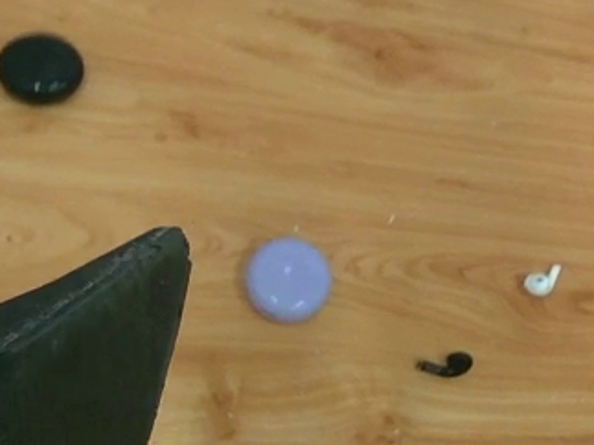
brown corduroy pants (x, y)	Not in the image.
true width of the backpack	Not in frame.
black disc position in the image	(41, 67)
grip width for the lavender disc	5.0 cm.
